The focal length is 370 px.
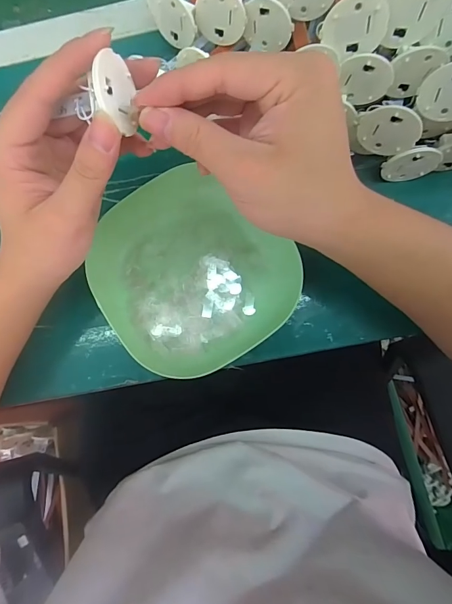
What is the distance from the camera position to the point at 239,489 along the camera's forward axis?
15.17 inches

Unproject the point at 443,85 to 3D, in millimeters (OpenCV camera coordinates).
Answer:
(134, -135, 236)

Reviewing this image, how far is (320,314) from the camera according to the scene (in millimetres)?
295

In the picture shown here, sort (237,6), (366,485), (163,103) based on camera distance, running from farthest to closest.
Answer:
(366,485) > (237,6) > (163,103)

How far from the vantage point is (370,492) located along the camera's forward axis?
1.420 feet

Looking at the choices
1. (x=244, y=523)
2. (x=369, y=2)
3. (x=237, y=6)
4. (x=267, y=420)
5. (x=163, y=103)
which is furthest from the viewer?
(x=267, y=420)

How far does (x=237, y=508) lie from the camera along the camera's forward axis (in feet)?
1.228

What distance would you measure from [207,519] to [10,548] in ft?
0.717

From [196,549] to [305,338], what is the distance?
189 millimetres

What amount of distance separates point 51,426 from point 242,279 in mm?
568

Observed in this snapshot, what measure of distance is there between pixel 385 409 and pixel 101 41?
1.816 ft

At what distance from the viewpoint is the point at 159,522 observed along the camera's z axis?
34.7 centimetres

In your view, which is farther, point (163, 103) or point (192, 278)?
point (192, 278)

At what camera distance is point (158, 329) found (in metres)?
0.286

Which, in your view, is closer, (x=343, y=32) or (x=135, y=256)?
(x=343, y=32)

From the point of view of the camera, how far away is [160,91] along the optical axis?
0.164m

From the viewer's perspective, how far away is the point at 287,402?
0.601 meters

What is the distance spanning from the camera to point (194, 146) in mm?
174

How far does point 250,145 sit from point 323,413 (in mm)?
490

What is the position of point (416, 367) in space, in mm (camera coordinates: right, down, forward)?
(208, 70, 442)

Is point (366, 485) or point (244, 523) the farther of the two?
point (366, 485)

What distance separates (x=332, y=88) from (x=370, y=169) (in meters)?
0.156

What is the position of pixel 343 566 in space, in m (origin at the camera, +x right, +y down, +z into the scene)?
(0.085, 0.195, 0.303)
